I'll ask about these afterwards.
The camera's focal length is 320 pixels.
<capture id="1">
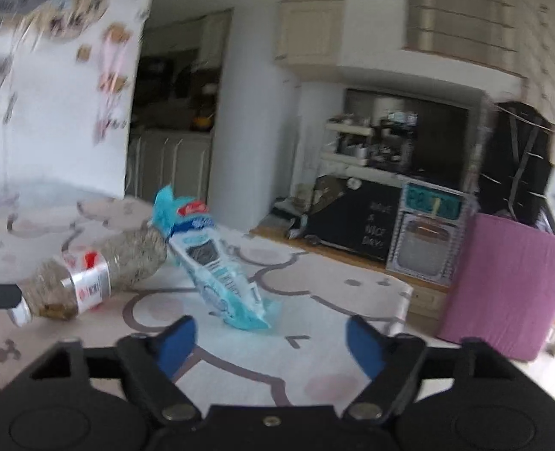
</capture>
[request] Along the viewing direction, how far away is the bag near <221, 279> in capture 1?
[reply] around 0.31 metres
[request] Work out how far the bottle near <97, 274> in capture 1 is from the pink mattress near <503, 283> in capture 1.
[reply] around 1.79 metres
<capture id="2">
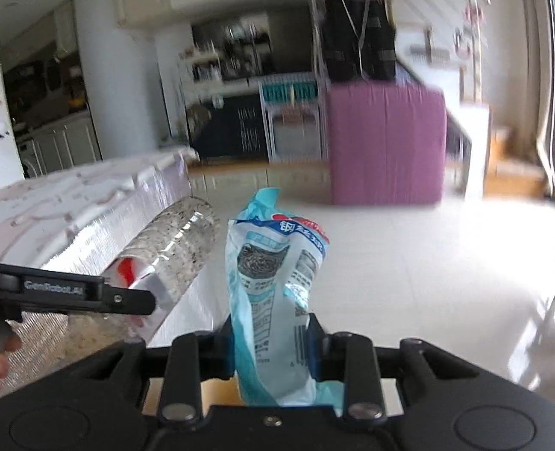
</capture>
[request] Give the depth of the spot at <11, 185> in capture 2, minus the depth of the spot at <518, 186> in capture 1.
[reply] -0.57 metres
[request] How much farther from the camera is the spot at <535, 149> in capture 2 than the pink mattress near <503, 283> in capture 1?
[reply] 0.47 metres
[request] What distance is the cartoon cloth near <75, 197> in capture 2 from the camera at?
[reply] around 0.51 metres
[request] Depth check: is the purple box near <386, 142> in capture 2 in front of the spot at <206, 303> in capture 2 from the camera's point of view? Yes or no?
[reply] no
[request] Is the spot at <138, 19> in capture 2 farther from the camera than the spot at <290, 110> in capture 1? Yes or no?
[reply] no
